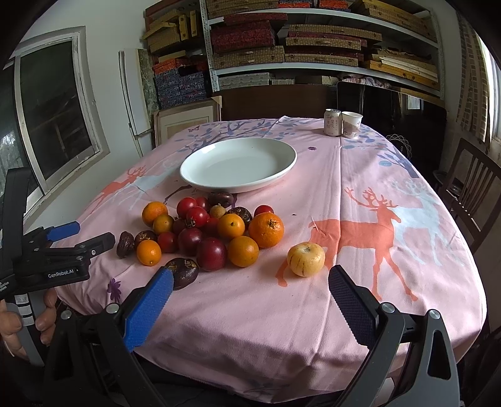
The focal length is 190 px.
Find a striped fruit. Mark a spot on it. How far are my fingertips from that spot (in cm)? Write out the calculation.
Where the fingertips would meet: at (253, 266), depth ≈ 12.9 cm
Striped fruit: at (306, 259), depth ≈ 19.5 cm
Ahead = object depth - fingertip depth = 19.5 - 12.9 = 6.6 cm
Right of the fingertips ≈ 5.6 cm
Down from the fingertips ≈ 1.2 cm
Total distance = √(ahead² + right² + down²) = √(6.6² + 5.6² + 1.2²) = 8.7 cm
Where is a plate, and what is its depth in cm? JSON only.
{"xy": [238, 164], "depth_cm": 45.0}
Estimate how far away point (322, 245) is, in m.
0.24
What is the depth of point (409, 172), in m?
0.35
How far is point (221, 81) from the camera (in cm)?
126.3
